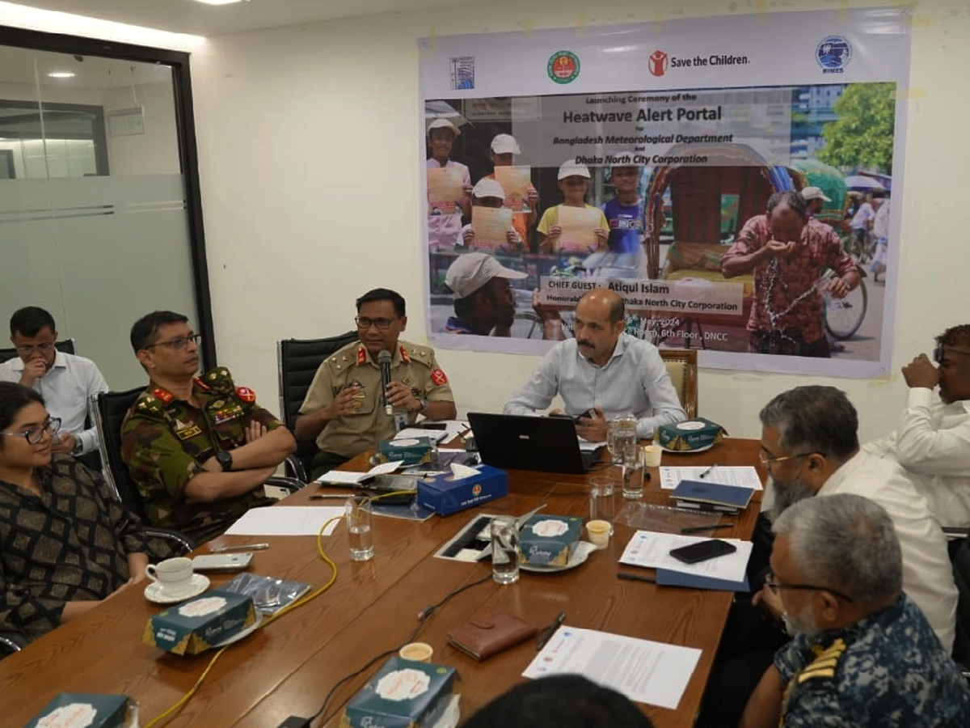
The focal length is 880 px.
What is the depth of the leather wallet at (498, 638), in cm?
187.4
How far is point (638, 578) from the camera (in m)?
2.195
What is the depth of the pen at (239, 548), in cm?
250.2
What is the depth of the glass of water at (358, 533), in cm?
238.5
